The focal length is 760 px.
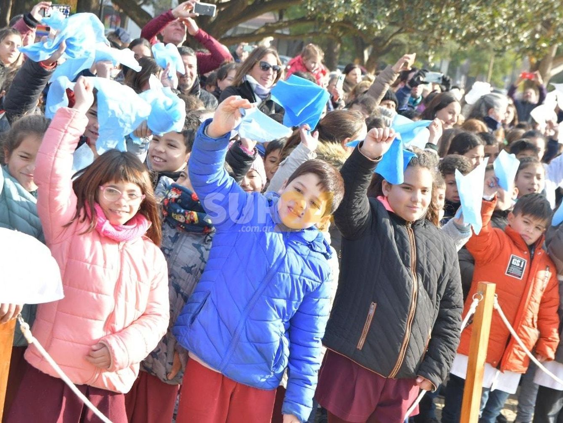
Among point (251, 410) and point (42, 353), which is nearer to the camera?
point (42, 353)

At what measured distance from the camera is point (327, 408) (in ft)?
11.5

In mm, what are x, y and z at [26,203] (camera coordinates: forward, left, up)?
(2952, 992, 30)

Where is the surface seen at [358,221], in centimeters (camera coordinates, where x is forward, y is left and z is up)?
(335, -34, -4)

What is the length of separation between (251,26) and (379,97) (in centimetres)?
3336

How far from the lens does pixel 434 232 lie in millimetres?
3606

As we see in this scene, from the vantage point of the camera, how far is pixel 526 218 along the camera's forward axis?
14.6 ft

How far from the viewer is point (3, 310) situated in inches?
98.2

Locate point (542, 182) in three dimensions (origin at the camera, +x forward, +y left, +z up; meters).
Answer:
(5.37, -1.82, 0.21)

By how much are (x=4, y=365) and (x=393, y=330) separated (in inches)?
65.8

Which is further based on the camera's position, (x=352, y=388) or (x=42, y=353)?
(x=352, y=388)

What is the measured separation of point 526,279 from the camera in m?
4.45

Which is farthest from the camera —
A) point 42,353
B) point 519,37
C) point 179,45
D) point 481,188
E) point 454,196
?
point 519,37

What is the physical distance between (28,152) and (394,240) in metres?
1.62

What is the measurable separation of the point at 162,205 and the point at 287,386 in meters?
0.92

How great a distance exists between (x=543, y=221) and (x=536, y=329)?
638mm

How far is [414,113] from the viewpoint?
325 inches

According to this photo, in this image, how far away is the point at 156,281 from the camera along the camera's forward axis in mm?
2928

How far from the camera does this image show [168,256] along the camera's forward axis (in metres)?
3.22

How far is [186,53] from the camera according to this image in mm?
5739

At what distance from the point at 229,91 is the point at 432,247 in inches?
92.4

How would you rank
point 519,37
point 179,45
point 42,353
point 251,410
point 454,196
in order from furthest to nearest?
point 519,37, point 179,45, point 454,196, point 251,410, point 42,353

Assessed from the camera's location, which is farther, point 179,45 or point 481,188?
point 179,45
